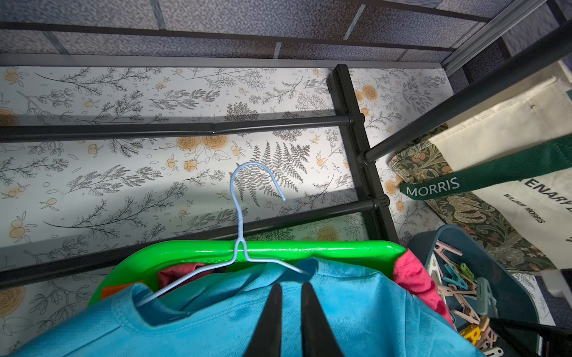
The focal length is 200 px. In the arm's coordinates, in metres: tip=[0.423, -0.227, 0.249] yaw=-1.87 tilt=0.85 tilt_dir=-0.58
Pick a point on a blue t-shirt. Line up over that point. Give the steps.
Blue t-shirt: pixel (216, 325)
Where the gripper would land: (250, 268)
Error right in the image ≈ -0.031 m
Error up in the image ≈ -0.042 m
Image right, in the arm's axes = (cos(yaw), sin(yaw)) = (cos(-1.87), sin(-1.87)) = (-0.295, -0.956)
Image up, in the arm's axes = (-sin(yaw), cos(yaw)) = (0.956, -0.295)
Move = error right × image right + error up × image up = -0.031 × (-0.295, -0.956) + (-0.042) × (0.956, -0.295) = (-0.031, 0.042) m
Goal = tip + move = (0.423, -0.227) + (-0.031, 0.042) = (0.392, -0.185) m
Distance to move = √((-0.031)² + 0.042²) = 0.052 m
Lined up already (within 0.02 m)? 0.052 ≥ 0.02, so no
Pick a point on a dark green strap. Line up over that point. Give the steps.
Dark green strap: pixel (433, 186)
Where the gripper would land: (250, 268)
Error right in the image ≈ 0.336 m
Error up in the image ≈ 0.125 m
Image right, in the arm's axes = (cos(yaw), sin(yaw)) = (cos(-1.87), sin(-1.87)) = (-0.295, -0.956)
Image up, in the arm's axes = (-sin(yaw), cos(yaw)) = (0.956, -0.295)
Move = error right × image right + error up × image up = 0.336 × (-0.295, -0.956) + 0.125 × (0.956, -0.295) = (0.020, -0.358) m
Goal = tip + move = (0.423, -0.227) + (0.020, -0.358) = (0.443, -0.585) m
Distance to move = √(0.020² + (-0.358)²) = 0.359 m
Lined up already (within 0.02 m)? 0.359 ≥ 0.02, so no
